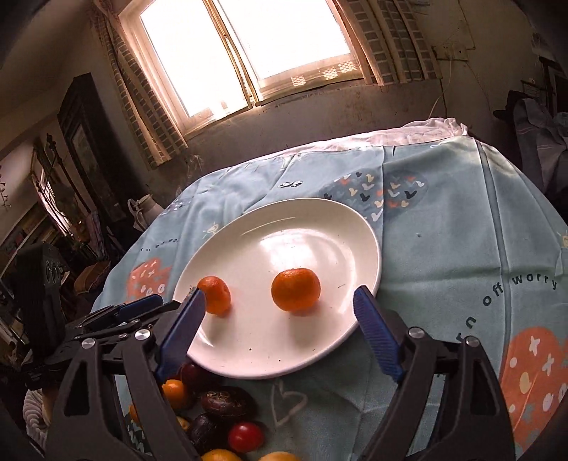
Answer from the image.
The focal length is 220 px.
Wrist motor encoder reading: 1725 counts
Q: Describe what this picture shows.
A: A robot gripper is open over a table with a blue patterned cloth, where a white plate holds two orange round items and more fruit-like items sit nearby, with a bright window behind.
Q: How distant is the spot at pixel x=414, y=109 from the plate at x=301, y=231? (in cm)
A: Around 93.4 cm
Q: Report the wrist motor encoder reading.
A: The wrist motor encoder reads 1725 counts.
Q: Distance, the spot at pixel x=239, y=407 to the spot at pixel x=419, y=388? (in cm)
A: Around 15.2 cm
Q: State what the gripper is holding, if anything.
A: Nothing.
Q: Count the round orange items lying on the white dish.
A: Two.
